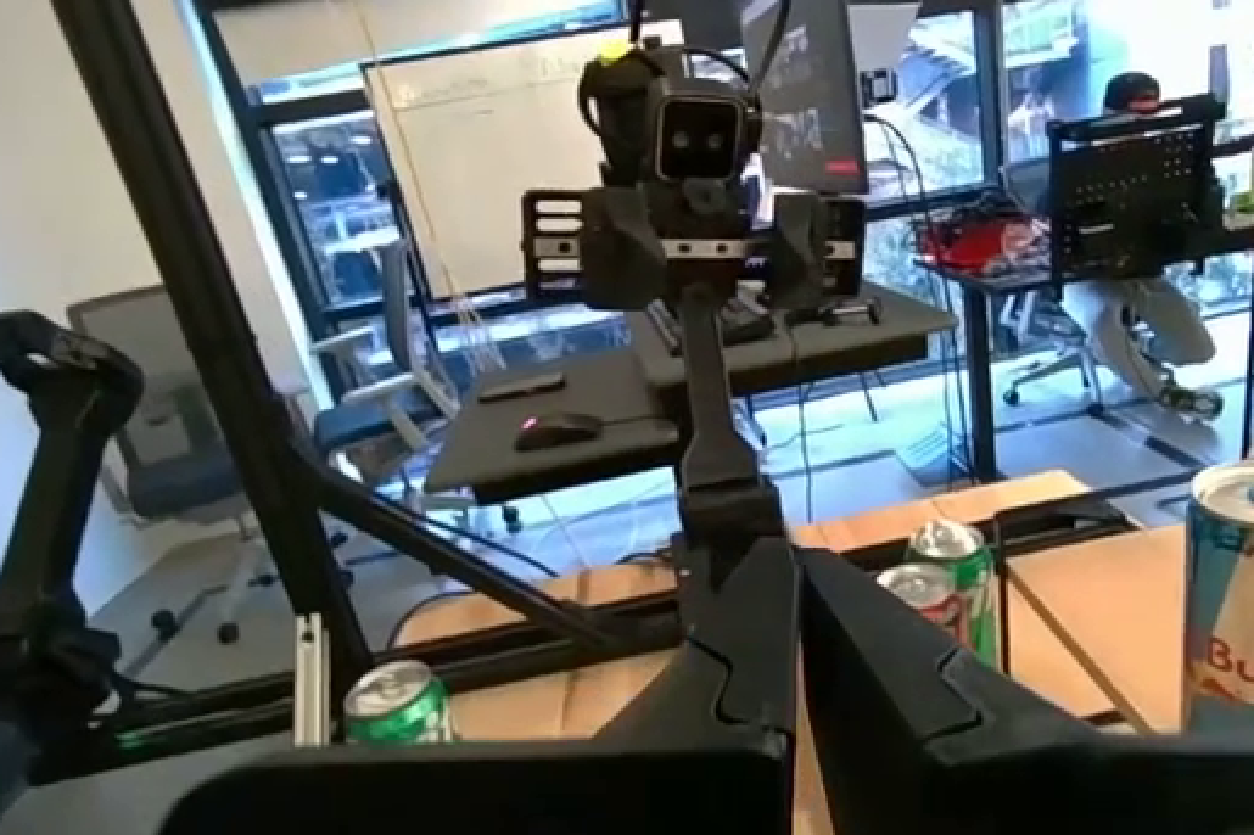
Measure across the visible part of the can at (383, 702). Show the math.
True size ≈ 6.3 cm
Edges: (344, 702), (446, 702)
Size in pixels = 446 - 344 = 102 px
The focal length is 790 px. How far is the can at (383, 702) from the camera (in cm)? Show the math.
Distance from the camera = focal length · true size / size in pixels = 790 · 6.3 / 102 = 48.8 cm
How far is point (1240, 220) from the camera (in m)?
2.31
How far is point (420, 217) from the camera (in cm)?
307.3
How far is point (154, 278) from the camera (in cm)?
302.5
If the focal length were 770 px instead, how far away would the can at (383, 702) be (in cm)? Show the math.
Distance from the camera = focal length · true size / size in pixels = 770 · 6.3 / 102 = 47.6 cm
